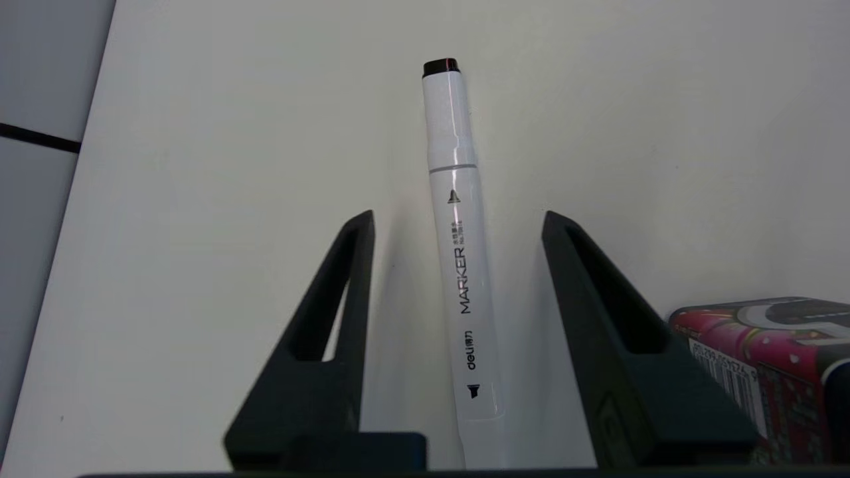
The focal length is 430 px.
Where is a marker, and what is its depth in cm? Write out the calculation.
Location: (453, 163)
Edge pixels: (441, 266), (487, 261)
Size in pixels = sqrt((487 - 441)^2 + (266 - 261)^2) = 46 px
Physical size: about 1.5 cm
Distance = focal length * physical size / size in pixels = 430 * 1.5 / 46 = 14.0 cm
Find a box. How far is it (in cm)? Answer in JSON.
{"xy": [768, 344], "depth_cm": 8.8}
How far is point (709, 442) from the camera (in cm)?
6.7
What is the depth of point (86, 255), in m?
0.183
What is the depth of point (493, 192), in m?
0.151
